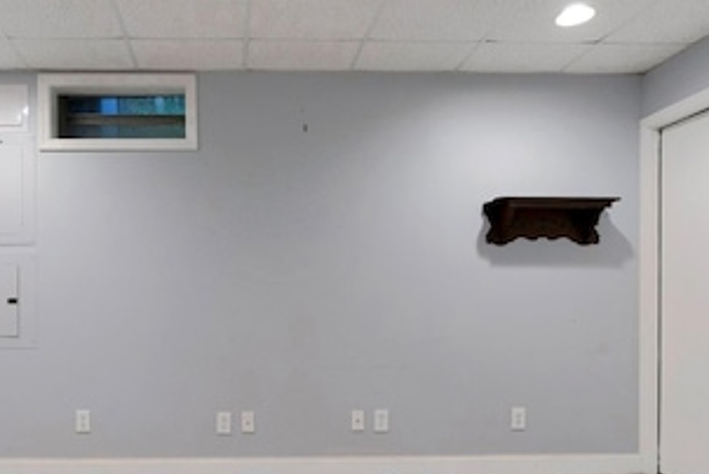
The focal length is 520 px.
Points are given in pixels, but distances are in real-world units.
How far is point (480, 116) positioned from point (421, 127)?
0.37 meters

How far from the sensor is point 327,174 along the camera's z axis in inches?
131

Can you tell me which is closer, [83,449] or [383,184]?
[83,449]

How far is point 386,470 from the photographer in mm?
3076

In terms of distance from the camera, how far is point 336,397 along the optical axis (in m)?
3.11

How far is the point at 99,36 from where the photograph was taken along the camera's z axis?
105 inches

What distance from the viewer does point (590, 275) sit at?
3.62m

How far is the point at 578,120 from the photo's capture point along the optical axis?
376 cm

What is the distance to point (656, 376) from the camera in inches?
141

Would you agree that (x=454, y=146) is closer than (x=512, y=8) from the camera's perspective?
No

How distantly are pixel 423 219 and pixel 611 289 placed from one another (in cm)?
122

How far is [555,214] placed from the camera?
3.54 m

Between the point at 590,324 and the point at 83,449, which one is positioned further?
the point at 590,324

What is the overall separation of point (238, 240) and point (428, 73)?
60.6 inches

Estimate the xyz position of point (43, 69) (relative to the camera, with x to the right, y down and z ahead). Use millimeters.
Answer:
(-1874, -995, 2924)

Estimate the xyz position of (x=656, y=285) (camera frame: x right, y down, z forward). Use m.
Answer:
(1.71, 0.35, 3.67)

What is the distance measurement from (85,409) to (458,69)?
304 centimetres

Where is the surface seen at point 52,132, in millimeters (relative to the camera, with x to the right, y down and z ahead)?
(-1847, -633, 2936)

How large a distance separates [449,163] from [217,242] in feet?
4.91

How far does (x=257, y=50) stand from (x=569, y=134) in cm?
199

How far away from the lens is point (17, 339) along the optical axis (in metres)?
2.70
